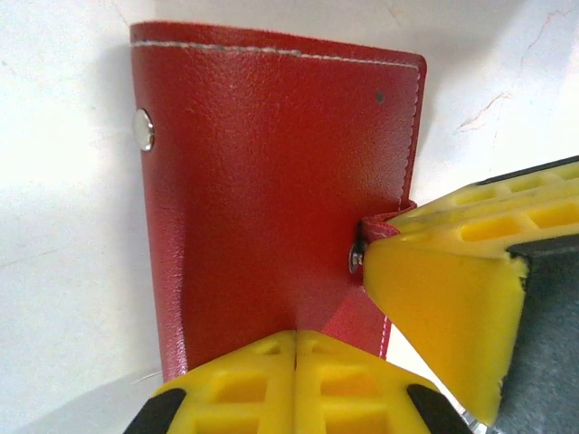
Q1. Would the card holder at pixel (271,181) be more than 2.9cm from the camera in this shot?
A. No B. Yes
A1. B

Q2. What depth would a depth sensor at the camera report for the surface at (123,183)?
A. 13.2cm B. 1.8cm C. 6.8cm D. 3.5cm
A2. C

Q3. How far is the surface at (371,185) to the card holder at pixel (271,181)?
A. 27.7cm B. 6.7cm C. 3.3cm D. 13.6cm
A3. C

